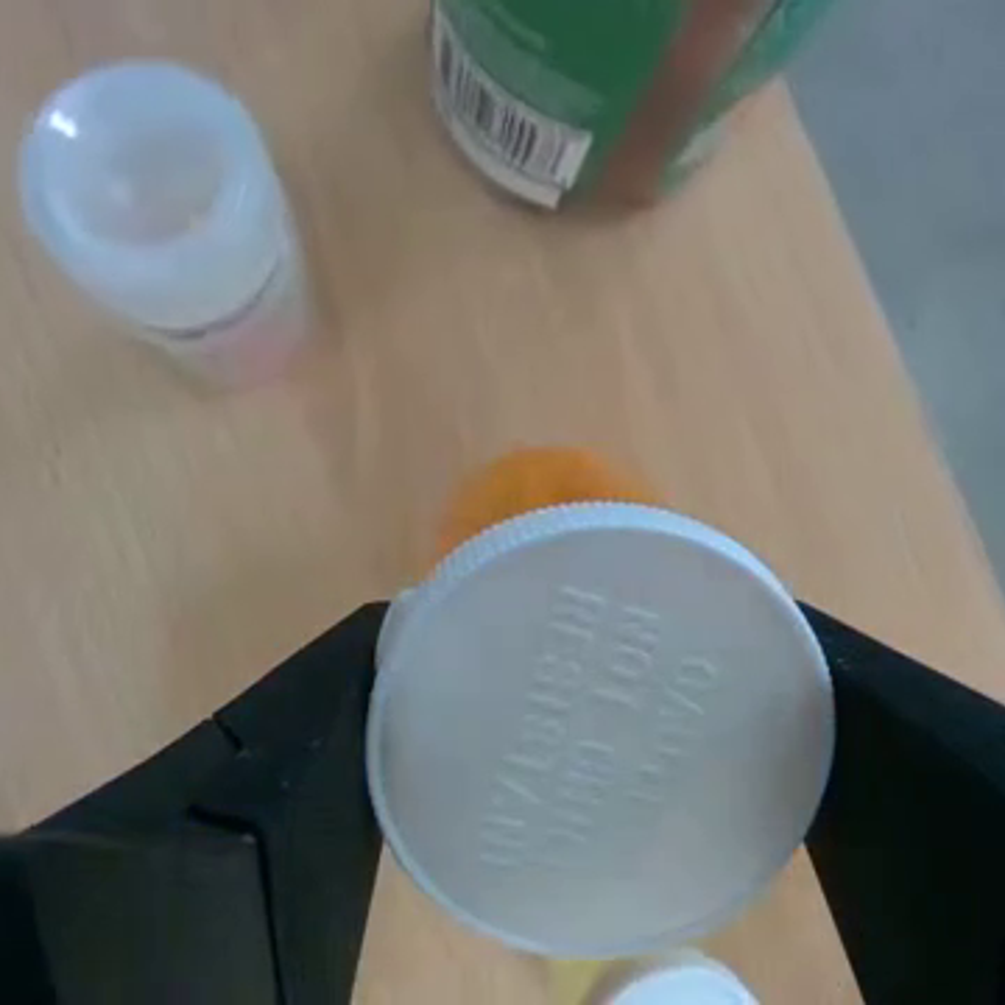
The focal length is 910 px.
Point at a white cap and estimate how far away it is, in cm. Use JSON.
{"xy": [149, 191], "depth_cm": 11.7}
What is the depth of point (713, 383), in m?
0.184
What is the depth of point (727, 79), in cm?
13.1
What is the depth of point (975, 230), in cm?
123.5
